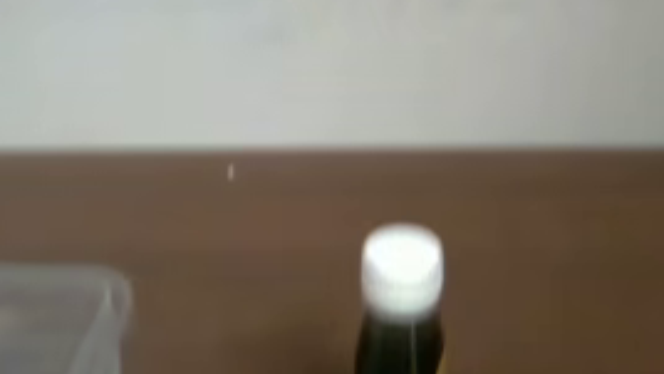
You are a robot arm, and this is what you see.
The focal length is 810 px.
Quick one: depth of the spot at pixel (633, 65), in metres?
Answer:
Approx. 0.629 metres.
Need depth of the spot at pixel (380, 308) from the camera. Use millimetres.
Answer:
Approx. 301 millimetres.
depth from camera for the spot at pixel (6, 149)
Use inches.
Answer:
Approx. 27.0 inches.
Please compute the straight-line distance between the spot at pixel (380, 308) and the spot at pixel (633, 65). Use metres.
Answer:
Approx. 0.415 metres.
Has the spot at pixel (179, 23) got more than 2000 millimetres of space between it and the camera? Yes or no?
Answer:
No.
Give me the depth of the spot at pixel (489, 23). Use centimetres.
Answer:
Approx. 61.9 centimetres.
